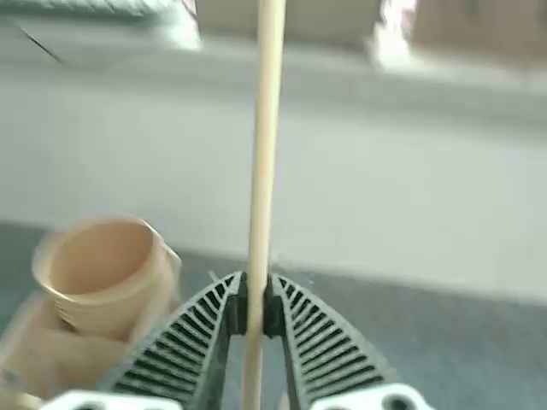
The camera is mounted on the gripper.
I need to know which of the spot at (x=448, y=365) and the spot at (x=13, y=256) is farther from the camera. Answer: spot at (x=13, y=256)
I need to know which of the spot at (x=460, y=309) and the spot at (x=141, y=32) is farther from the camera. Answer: spot at (x=460, y=309)
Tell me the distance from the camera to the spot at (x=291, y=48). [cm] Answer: 38.3
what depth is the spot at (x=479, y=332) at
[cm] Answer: 42.1
